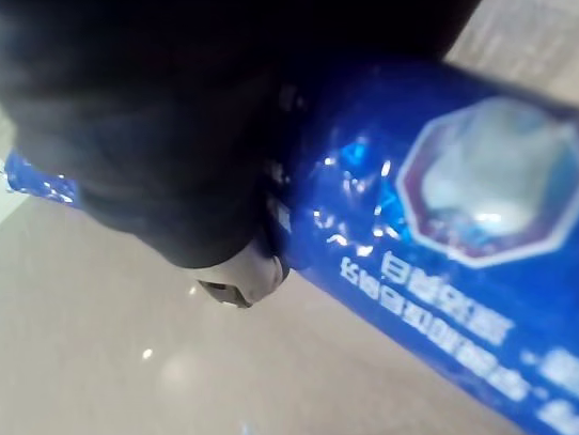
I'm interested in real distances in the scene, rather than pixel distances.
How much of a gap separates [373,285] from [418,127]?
3.3 centimetres

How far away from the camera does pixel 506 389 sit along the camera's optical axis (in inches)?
2.29

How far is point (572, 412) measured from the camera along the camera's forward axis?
0.05 meters

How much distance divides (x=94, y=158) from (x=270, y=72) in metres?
0.04

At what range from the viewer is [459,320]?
61mm

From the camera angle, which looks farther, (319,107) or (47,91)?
(319,107)

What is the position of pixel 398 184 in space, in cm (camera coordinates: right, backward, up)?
(2.1, -6.4, 0.6)

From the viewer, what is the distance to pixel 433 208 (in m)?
0.06

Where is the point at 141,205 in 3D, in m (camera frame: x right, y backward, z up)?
(-0.031, -0.066, 0.003)

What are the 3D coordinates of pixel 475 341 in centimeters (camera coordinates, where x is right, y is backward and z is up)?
(3.5, -6.0, -2.3)

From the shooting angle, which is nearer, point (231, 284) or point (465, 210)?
point (465, 210)

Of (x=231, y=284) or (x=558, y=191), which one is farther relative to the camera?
(x=231, y=284)

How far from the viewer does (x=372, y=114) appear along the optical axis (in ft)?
0.22

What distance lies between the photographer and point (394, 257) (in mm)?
67

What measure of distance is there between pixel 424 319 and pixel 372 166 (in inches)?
1.30

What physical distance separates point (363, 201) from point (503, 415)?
0.161ft

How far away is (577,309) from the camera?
0.05m

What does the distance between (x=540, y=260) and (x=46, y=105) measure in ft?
0.27

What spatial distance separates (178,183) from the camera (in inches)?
2.49

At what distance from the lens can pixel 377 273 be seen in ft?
0.23
